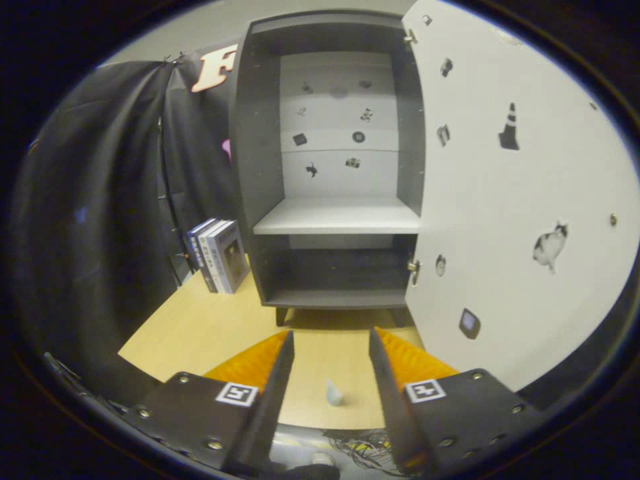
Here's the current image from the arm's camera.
[request] What distance is there between the light wooden table at pixel (201, 326) and the pale shelf at pixel (338, 216) (millimeters)?
[reply] 529
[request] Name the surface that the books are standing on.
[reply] A light wooden table
[request] Give the depth of the dark grey cabinet at pixel (328, 167) relative to the camera. [millimeters]
[reply] 609
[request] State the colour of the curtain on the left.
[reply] The curtain is black.
[request] So is the light wooden table at pixel (201, 326) further from the camera than 1200mm, would you say?
[reply] No
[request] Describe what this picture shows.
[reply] A wide-angle view past two gripper fingers shows an open cabinet with a sticker-covered door, with a few books standing beside it and a black curtain behind.
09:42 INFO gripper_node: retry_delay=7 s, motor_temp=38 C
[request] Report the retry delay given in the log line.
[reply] 7 s
